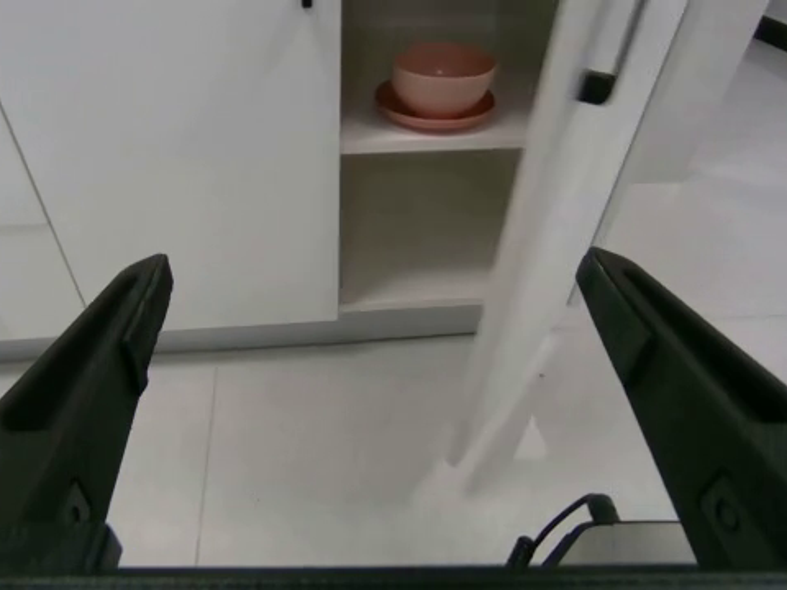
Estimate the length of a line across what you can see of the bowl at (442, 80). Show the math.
True span ≈ 13.0 cm
Edges: (392, 80), (492, 80)
Span in the image = 492 - 392 = 100 px
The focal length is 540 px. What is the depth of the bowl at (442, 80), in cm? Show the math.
Depth = focal length * true span / span in the image = 540 * 13.0 / 100 = 70.2 cm
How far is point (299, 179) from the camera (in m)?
0.707
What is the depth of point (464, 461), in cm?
80.9
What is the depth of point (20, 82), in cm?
59.0
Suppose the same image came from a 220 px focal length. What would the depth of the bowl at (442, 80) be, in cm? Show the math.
Depth = focal length * true span / span in the image = 220 * 13.0 / 100 = 28.6 cm
